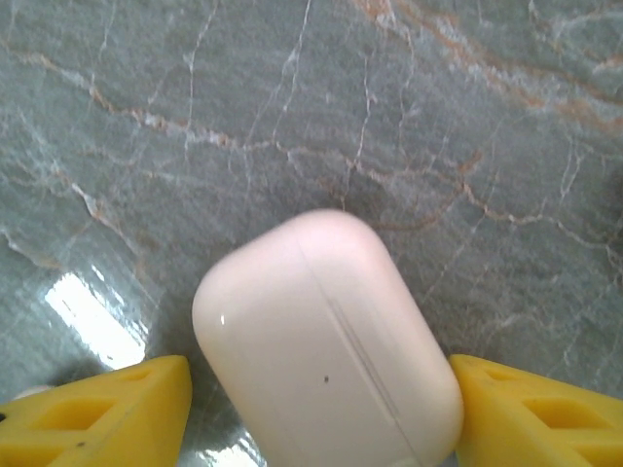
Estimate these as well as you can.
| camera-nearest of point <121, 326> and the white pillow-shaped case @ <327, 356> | the white pillow-shaped case @ <327, 356> |
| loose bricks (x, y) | loose bricks not found |
